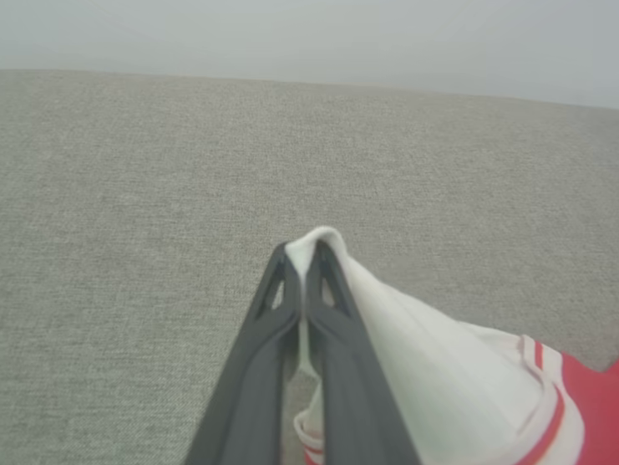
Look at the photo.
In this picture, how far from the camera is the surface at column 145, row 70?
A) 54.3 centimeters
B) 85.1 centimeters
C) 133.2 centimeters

A) 54.3 centimeters

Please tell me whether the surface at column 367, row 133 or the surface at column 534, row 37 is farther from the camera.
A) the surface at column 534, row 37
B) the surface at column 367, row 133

A) the surface at column 534, row 37

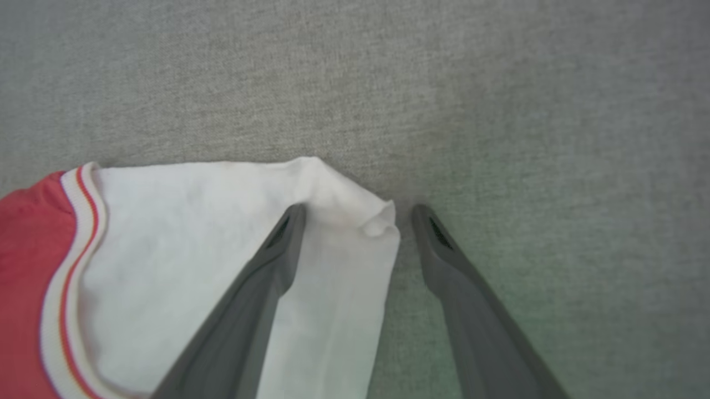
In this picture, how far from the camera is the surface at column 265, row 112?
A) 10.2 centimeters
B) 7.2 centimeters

A) 10.2 centimeters

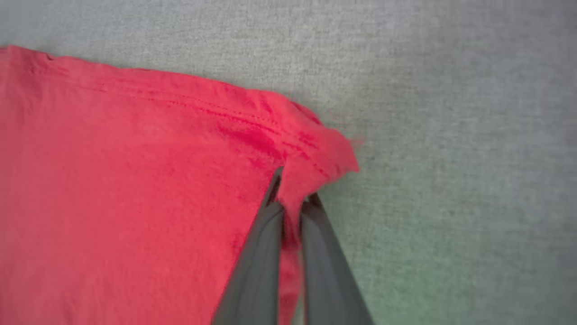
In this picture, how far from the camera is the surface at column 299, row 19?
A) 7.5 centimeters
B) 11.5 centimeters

B) 11.5 centimeters

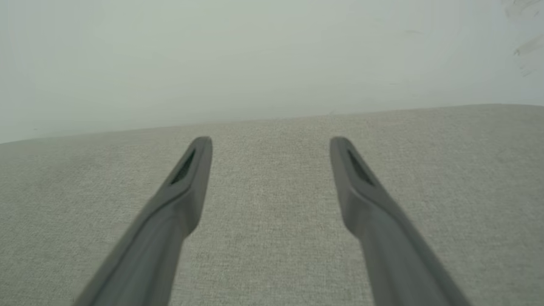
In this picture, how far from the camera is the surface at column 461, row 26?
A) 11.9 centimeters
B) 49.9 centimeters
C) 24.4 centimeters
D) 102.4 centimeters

B) 49.9 centimeters

